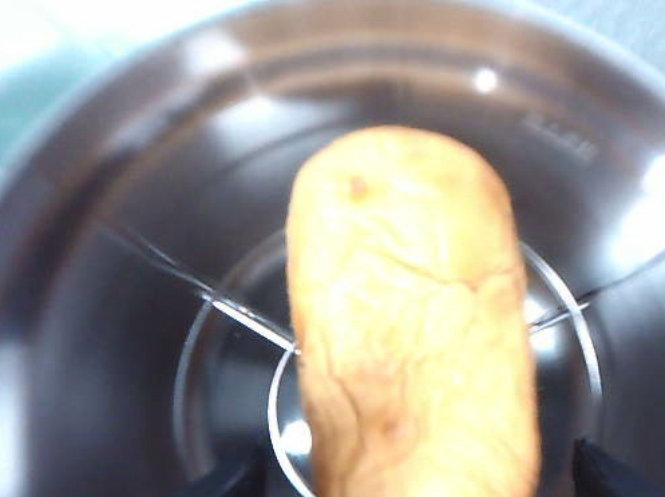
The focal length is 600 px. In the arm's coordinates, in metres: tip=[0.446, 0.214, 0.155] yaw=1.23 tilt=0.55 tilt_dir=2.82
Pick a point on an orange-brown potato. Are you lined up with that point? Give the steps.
Orange-brown potato: at (411, 353)
Going straight down, the gripper lands at: (423, 463)
Gap right in the picture ≈ -0.003 m
Gap up in the picture ≈ 0.020 m
Picture right, in the arm's axes = (cos(yaw), sin(yaw)) = (cos(1.23), sin(1.23)) = (0.334, 0.942)
Picture up, in the arm's axes = (-sin(yaw), cos(yaw)) = (-0.942, 0.334)
Move = gap right × picture right + gap up × picture up = -0.003 × (0.334, 0.942) + 0.020 × (-0.942, 0.334) = (-0.020, 0.004) m
Target = tip + move = (0.446, 0.214) + (-0.020, 0.004) = (0.426, 0.218) m
Distance to move = √((-0.020)² + 0.004²) = 0.02040 m
Lined up (within 0.02 m)? 0.02040 ≥ 0.02, so no
